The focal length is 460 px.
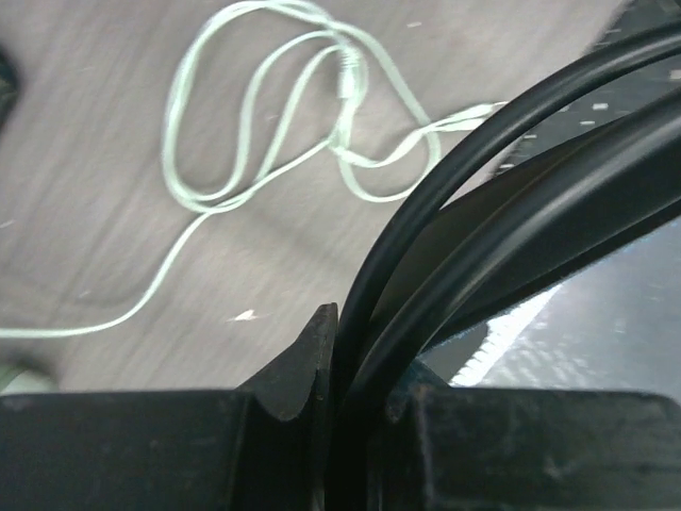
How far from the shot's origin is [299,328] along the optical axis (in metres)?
0.414

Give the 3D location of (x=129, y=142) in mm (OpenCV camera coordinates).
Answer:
(-154, -83, 341)

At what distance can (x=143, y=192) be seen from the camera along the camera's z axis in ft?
1.162

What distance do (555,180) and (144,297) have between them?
0.363 meters

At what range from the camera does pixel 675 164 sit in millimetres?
76

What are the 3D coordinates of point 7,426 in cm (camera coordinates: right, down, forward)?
(-2.5, 1.3, 3.6)

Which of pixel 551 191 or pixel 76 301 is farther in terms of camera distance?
pixel 76 301

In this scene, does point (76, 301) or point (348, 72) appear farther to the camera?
point (76, 301)

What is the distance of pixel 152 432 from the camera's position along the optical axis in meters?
0.035

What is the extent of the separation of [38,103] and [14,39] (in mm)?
40

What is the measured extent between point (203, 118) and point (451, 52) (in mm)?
196

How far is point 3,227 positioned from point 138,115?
0.132 metres

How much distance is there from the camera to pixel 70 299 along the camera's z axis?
1.223 ft

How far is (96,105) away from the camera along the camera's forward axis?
0.329 meters

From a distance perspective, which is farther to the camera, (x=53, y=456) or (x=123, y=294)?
(x=123, y=294)

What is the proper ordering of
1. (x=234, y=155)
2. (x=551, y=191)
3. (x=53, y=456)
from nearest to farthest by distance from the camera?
(x=53, y=456) → (x=551, y=191) → (x=234, y=155)

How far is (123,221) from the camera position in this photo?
1.178 feet

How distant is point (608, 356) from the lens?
18.86 inches

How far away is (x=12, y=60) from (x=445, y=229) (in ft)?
1.131

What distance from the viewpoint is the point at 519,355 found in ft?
1.516

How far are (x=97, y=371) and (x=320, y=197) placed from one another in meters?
0.242

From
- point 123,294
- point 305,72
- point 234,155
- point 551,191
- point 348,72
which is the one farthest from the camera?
point 123,294

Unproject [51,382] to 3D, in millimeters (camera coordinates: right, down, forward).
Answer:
(-242, 107, 390)
